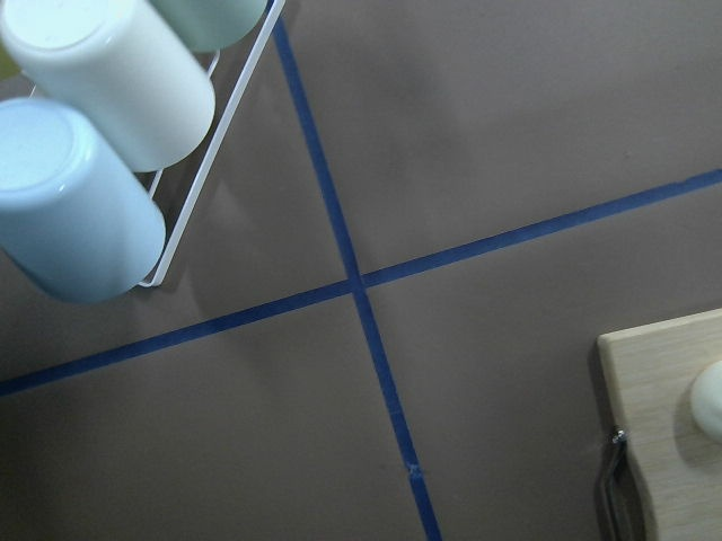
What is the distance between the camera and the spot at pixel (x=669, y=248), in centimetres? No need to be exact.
Around 36 centimetres.

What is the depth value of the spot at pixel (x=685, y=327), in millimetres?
Around 343 millimetres.

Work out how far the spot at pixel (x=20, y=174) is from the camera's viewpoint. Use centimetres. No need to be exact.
That's 21 centimetres.

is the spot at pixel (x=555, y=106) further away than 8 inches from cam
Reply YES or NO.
YES

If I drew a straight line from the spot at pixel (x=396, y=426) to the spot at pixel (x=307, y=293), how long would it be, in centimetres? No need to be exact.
I'd say 11 centimetres.

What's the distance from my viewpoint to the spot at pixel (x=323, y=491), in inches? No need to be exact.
The depth is 14 inches.

